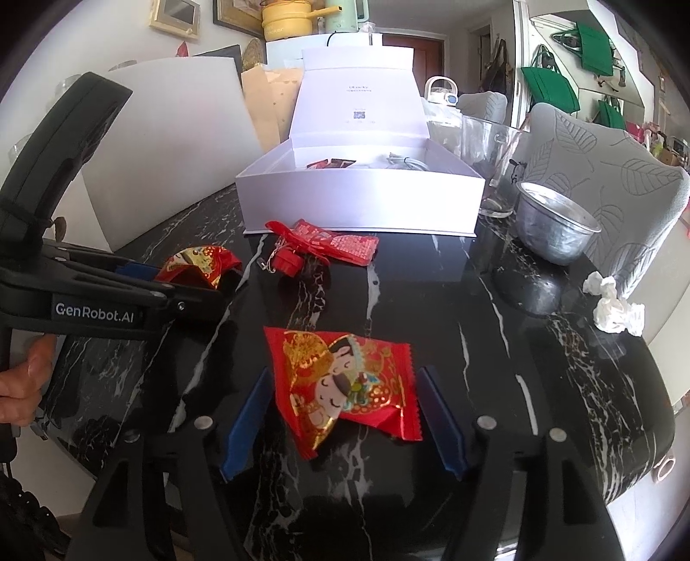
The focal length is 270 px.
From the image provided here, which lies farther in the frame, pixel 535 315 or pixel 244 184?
pixel 244 184

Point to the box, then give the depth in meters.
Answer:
(362, 203), 0.217 meters

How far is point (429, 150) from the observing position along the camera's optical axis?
1.144 ft

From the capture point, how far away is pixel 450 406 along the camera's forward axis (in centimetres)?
8.1

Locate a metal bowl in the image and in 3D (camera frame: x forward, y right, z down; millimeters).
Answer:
(554,227), at (167, 180, -61)

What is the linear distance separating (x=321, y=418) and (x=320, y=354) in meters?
0.03

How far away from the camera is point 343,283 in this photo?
0.603 feet

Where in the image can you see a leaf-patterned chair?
(613, 173)

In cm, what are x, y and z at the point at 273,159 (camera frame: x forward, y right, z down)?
(29.5, -8.9, -17.6)

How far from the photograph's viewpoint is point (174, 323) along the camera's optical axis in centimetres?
16.0

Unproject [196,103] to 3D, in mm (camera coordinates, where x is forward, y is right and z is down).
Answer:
(272, -223, -295)

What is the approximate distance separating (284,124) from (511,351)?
0.48 meters

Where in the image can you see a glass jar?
[492,160]

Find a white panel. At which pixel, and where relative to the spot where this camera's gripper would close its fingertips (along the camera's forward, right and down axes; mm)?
(173, 143), offset (138, -240, -255)

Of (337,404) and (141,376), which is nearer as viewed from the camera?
(337,404)

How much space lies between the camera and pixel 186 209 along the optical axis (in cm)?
31.6

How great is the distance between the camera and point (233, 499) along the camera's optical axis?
0.08 metres

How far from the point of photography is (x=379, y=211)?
22.1cm

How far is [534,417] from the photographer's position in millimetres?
102

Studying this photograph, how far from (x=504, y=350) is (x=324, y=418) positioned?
0.371ft

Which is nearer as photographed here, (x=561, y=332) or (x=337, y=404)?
(x=337, y=404)

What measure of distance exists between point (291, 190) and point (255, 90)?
318 millimetres
